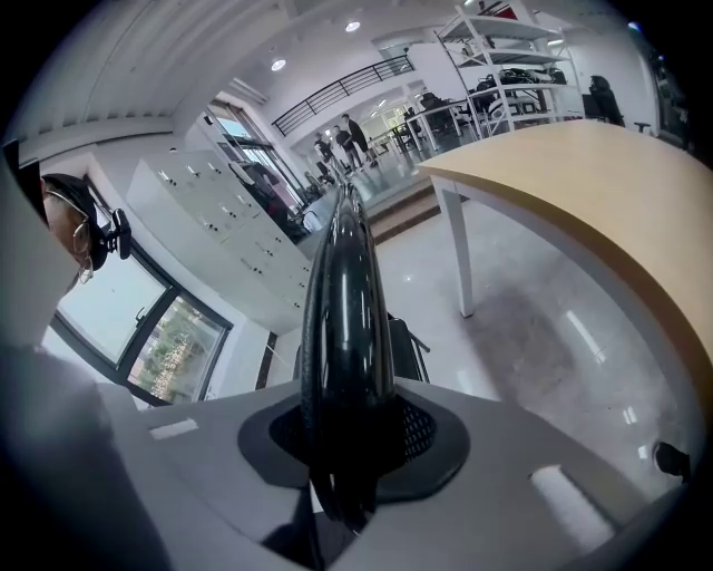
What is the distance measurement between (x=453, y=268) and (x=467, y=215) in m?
0.667

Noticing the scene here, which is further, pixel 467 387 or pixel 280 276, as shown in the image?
pixel 280 276

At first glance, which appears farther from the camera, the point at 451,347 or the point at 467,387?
the point at 451,347

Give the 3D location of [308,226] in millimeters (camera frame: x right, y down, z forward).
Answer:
(-816, -1080, 2651)

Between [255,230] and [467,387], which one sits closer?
[467,387]

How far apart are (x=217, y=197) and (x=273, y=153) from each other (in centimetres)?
527.9

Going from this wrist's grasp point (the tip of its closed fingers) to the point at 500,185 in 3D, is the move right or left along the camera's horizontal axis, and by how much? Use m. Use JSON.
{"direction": "right", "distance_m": 0.208}

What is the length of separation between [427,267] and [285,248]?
4.579 ft

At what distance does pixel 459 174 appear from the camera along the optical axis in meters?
0.249

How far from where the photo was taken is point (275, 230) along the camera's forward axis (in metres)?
1.628

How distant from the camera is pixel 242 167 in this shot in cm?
173.4

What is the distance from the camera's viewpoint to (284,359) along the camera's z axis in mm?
1341

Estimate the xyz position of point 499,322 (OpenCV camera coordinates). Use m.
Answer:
(0.730, 0.159, 0.703)

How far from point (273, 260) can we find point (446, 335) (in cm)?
145.5

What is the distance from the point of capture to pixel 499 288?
79.7 cm

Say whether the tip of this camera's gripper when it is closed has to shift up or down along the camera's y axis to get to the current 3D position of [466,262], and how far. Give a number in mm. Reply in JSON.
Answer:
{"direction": "up", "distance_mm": 163}

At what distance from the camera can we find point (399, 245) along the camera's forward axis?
5.012 feet

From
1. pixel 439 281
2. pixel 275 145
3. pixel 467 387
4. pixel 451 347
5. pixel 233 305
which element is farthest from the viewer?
pixel 275 145

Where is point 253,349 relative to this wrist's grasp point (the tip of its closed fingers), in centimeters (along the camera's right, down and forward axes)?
(-92.3, 46.8, 122.8)

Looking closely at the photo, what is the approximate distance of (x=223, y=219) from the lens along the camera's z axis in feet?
3.334

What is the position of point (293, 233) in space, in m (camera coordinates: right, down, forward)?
(-0.965, -0.884, 2.404)

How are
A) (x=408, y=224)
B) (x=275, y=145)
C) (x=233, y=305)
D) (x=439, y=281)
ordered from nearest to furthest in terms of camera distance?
(x=439, y=281) < (x=233, y=305) < (x=408, y=224) < (x=275, y=145)

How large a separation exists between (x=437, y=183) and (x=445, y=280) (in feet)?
2.554

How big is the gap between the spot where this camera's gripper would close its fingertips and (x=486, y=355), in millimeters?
868

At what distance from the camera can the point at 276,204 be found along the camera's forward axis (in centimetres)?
214.0

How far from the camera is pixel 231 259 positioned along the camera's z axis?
1.009m

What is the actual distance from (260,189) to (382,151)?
4.555 m
